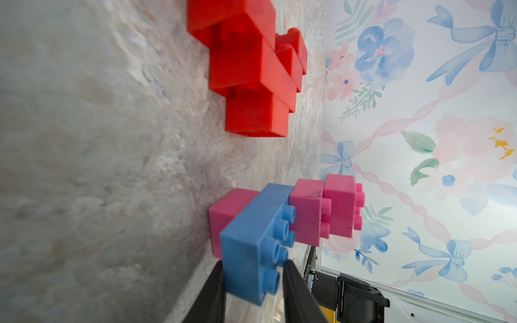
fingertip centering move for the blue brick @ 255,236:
Right by 0.00 m / up by 0.03 m
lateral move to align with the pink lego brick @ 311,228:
Right by 0.03 m
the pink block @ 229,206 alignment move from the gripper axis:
Left by 0.01 m / up by 0.02 m
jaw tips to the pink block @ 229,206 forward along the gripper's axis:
0.02 m
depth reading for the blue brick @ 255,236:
0.08 m
